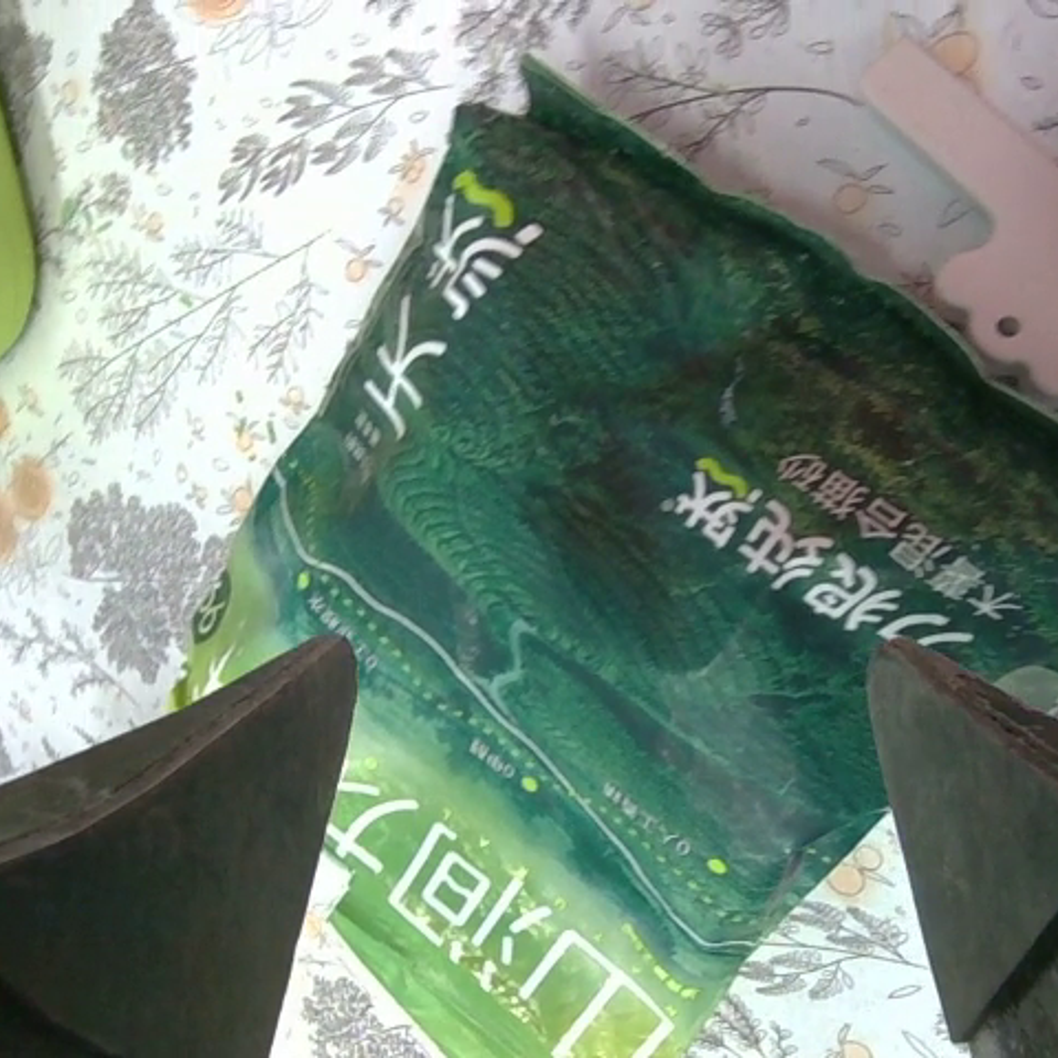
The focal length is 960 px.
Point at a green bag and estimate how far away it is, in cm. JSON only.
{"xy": [662, 472], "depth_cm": 22.4}
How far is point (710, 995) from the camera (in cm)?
25.7
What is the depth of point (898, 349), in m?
0.226
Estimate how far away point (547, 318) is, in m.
0.228
